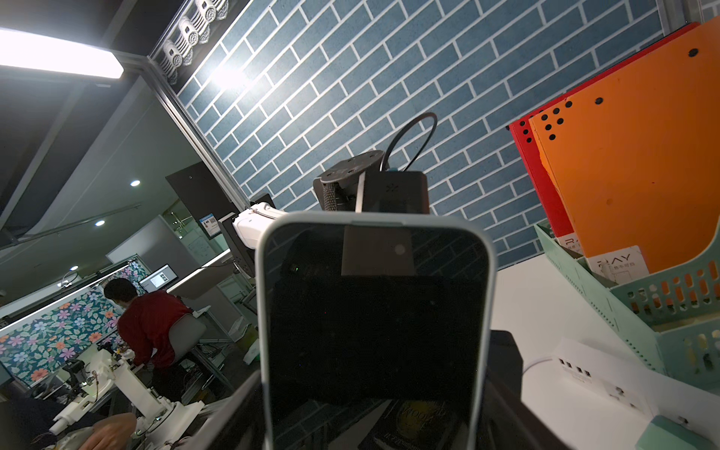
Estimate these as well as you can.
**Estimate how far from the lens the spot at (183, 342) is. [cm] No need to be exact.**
Roughly 207 cm.

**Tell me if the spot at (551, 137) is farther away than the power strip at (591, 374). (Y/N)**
Y

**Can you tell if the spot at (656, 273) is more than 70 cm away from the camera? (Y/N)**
N

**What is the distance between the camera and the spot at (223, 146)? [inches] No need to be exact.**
Around 29 in.

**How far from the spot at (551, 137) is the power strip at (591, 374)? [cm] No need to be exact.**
It's about 30 cm.

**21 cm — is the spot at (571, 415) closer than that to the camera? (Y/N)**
N

